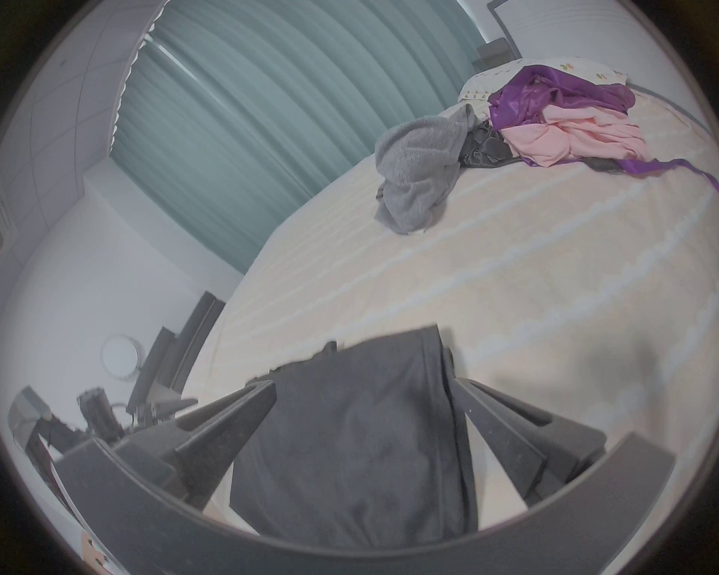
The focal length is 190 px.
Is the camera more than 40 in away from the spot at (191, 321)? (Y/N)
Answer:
Y.
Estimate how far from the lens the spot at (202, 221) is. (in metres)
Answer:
About 1.765 m.
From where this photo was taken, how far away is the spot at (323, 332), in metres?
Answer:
Looks like 0.270 m.
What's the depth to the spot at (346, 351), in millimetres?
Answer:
Looks like 195 mm.
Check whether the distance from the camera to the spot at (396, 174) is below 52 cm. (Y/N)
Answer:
Y.
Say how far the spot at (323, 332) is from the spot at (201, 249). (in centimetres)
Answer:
It comes to 263.0 cm.
